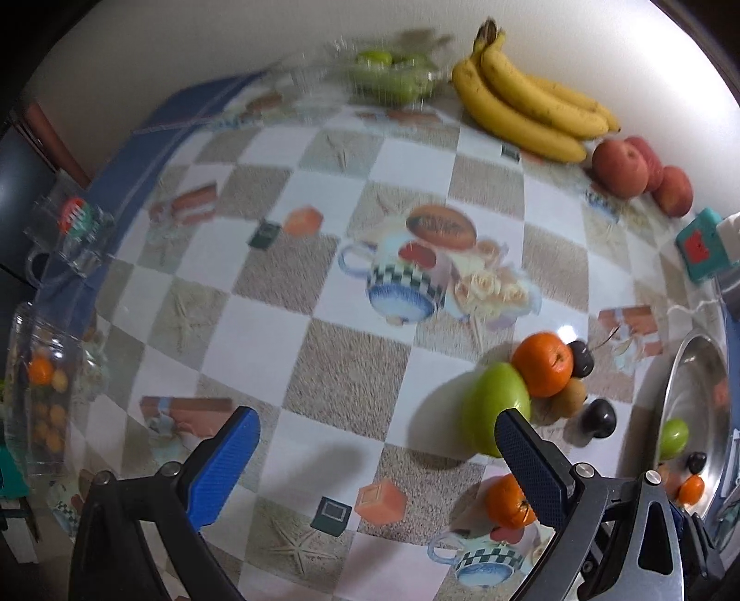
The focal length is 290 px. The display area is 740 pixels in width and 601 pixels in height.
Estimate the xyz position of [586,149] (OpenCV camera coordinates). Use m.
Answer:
(0.280, -0.233, 0.242)

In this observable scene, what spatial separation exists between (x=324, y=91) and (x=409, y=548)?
460 millimetres

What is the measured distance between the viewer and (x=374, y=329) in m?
0.18

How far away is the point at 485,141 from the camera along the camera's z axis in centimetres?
23.0

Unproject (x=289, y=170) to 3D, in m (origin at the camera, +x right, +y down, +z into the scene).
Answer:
(-0.076, -0.138, 0.218)

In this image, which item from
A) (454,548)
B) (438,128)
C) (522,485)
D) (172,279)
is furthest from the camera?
(438,128)

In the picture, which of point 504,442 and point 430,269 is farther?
point 430,269

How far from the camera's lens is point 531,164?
222mm

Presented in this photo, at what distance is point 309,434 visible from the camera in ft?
0.53

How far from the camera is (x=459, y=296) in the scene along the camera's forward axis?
0.608 ft

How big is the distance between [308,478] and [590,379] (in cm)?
21.1

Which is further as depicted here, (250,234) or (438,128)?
(438,128)

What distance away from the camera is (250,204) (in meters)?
0.21

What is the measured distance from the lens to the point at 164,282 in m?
0.19

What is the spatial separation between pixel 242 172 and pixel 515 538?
14.73 inches

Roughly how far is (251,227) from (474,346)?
0.19 m

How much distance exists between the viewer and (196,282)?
192mm
